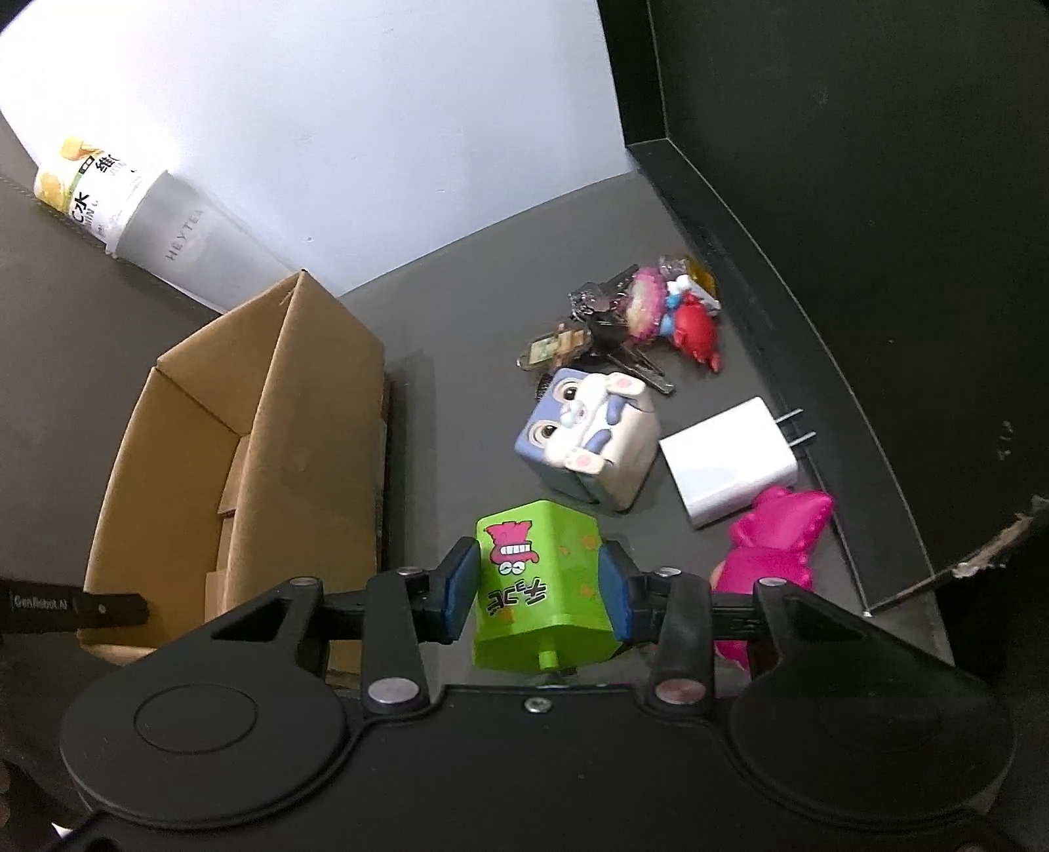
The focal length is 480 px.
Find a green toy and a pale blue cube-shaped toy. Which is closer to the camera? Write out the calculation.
Green toy: pixel (541, 611), depth ≈ 11.6 cm
Pale blue cube-shaped toy: pixel (588, 439), depth ≈ 18.9 cm
Compare the depths: 11.6 < 18.9
Answer: green toy
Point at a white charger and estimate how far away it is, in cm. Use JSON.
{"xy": [730, 457], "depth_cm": 18.3}
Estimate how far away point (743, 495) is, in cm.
17.8
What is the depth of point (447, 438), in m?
0.259
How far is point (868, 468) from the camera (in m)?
0.165
